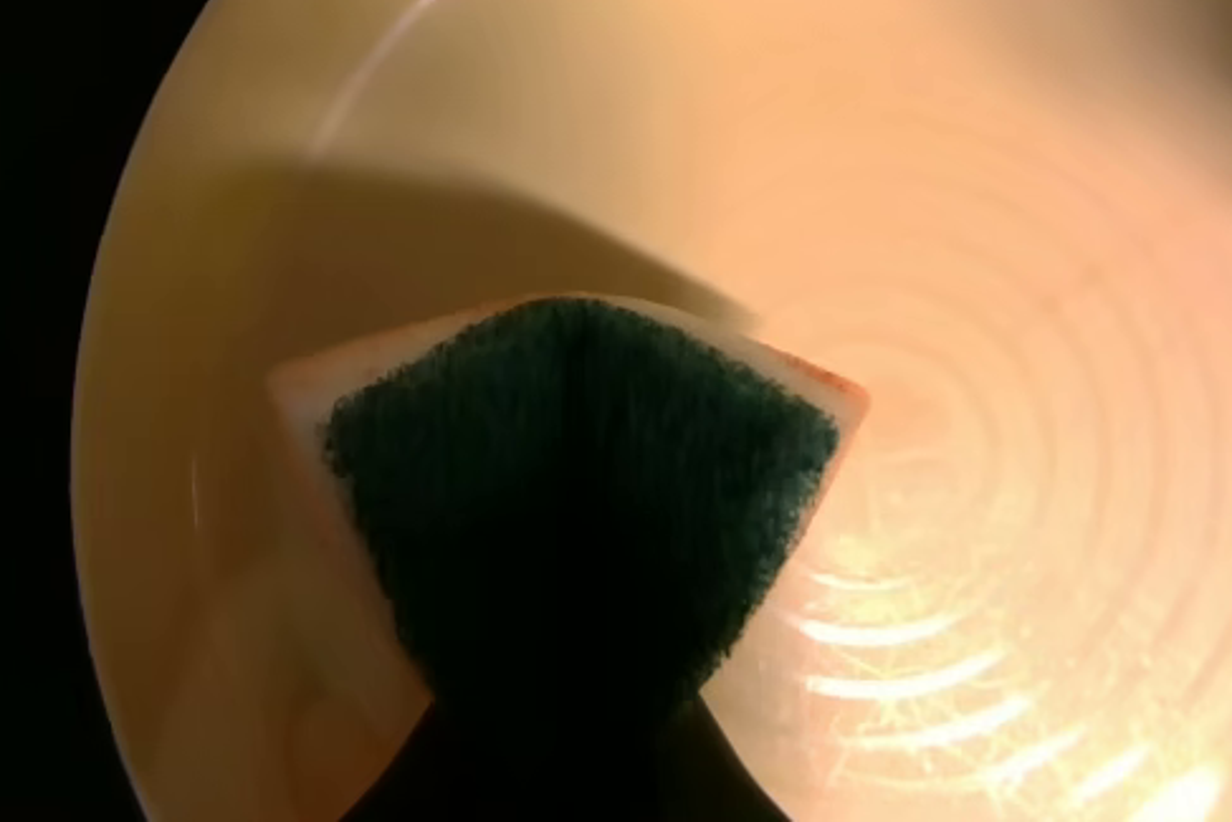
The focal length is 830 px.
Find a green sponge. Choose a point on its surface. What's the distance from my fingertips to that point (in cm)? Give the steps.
Where the fingertips would meet: pixel (556, 659), depth ≈ 9.5 cm
Green sponge: pixel (575, 464), depth ≈ 7.2 cm
Ahead = object depth - fingertip depth = 7.2 - 9.5 = -2.3 cm
Right of the fingertips ≈ 0.2 cm
Down from the fingertips ≈ -2.5 cm
Total distance = √(ahead² + right² + down²) = √((-2.3)² + 0.2² + (-2.5)²) = 3.4 cm
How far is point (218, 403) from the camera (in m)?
0.10
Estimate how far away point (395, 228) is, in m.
0.10
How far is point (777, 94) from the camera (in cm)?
9.8
